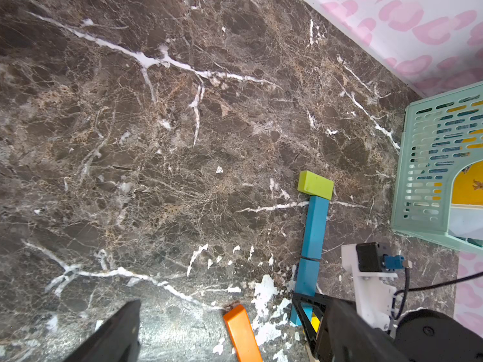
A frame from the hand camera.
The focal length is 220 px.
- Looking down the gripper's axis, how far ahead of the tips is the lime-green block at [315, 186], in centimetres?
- 24.2 cm
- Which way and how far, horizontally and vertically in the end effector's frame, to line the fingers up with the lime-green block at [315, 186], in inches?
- right 4.9 in, then down 2.2 in
